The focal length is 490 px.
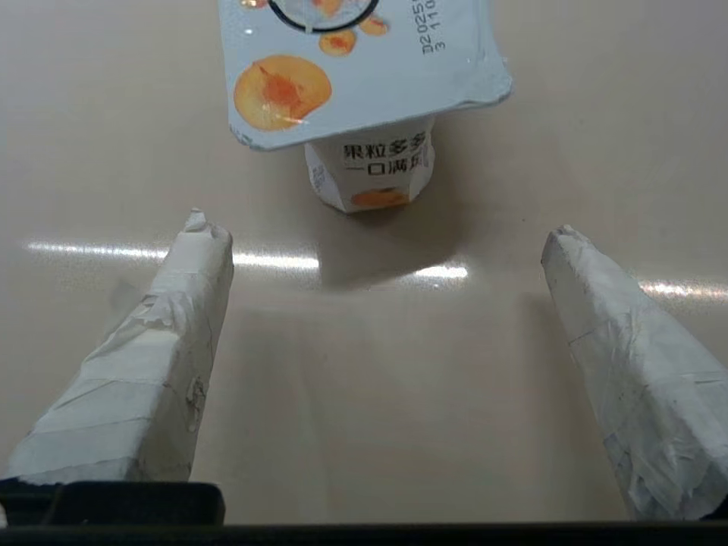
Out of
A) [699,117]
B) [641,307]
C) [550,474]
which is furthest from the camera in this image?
[699,117]

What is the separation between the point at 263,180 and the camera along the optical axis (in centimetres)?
16.4

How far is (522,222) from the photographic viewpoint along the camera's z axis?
0.152 meters

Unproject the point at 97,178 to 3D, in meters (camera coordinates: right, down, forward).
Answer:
(-0.094, -0.033, 0.169)

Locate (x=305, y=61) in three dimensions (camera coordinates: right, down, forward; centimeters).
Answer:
(-1.3, -4.7, 10.8)

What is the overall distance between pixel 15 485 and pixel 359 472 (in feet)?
0.300

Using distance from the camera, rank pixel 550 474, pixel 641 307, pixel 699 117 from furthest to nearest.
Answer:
pixel 699 117
pixel 550 474
pixel 641 307

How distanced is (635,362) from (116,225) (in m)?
0.156

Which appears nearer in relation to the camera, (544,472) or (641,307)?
(641,307)

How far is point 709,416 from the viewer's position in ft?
0.235

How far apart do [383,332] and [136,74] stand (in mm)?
133

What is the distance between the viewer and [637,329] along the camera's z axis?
0.086 metres

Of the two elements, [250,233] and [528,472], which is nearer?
[528,472]

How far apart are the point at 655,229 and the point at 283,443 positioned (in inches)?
5.00

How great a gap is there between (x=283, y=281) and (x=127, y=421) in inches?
3.44

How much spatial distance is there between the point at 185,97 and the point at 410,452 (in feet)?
0.470

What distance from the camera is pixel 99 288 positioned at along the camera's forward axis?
6.20 inches

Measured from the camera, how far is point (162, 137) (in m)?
0.172

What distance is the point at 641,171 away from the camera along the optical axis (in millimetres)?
154

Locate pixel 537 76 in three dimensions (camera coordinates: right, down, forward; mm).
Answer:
(58, -66, 166)

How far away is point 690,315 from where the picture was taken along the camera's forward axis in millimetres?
141

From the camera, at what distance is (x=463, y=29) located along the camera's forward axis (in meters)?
0.108

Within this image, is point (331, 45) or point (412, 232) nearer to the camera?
point (331, 45)
